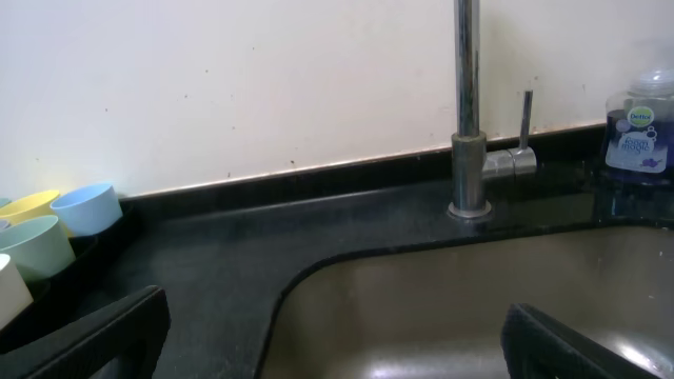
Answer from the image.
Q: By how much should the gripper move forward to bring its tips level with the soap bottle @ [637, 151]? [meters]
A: 0.292m
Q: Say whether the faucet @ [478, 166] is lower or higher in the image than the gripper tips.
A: higher
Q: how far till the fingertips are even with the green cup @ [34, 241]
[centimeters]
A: 23.0cm
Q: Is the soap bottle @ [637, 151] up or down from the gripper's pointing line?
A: down
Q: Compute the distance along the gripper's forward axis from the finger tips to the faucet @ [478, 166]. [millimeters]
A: 270mm
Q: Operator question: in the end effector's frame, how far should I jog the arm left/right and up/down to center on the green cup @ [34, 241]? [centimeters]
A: left by 34.0cm, down by 15.5cm
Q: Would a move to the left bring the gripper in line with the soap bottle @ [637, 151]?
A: no
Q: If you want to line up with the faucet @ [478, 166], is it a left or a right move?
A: right
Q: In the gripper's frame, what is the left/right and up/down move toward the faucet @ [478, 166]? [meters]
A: right by 0.149m, down by 0.078m
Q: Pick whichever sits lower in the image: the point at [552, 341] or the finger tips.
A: the point at [552, 341]
